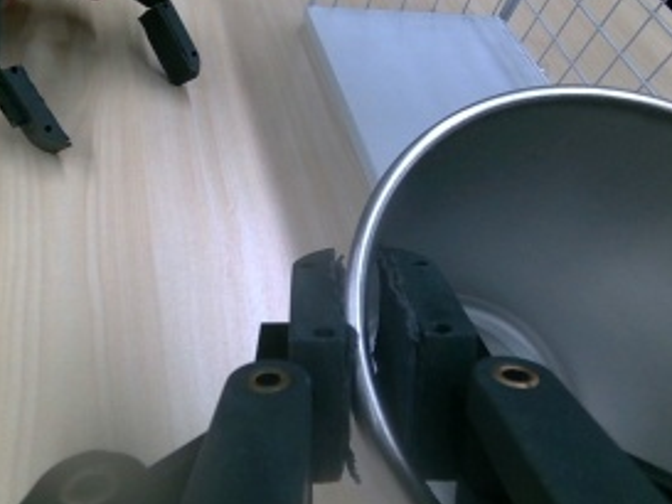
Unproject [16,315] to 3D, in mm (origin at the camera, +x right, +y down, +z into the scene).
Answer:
(-125, 25, 203)

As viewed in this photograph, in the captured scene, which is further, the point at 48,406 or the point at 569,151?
the point at 48,406

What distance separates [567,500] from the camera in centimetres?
5.0

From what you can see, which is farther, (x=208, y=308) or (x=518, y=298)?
(x=208, y=308)

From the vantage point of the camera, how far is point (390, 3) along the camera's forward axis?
39.5 centimetres

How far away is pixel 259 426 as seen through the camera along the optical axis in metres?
0.06

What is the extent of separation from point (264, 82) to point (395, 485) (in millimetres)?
281

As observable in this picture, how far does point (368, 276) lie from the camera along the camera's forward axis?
93mm

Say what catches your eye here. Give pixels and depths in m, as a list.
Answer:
- steel cup (628, 301): 0.167 m

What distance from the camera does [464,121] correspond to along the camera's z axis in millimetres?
124

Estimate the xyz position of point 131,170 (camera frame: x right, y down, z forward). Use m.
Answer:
(-0.100, -0.040, 0.257)

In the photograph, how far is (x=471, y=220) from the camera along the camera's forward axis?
0.552 ft

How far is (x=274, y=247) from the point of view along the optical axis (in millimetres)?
252

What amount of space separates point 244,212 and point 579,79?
27.7 cm

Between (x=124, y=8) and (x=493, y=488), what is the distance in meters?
0.35

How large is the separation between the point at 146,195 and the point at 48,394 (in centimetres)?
10.1

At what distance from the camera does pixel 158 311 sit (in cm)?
21.9

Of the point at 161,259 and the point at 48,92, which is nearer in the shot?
the point at 161,259
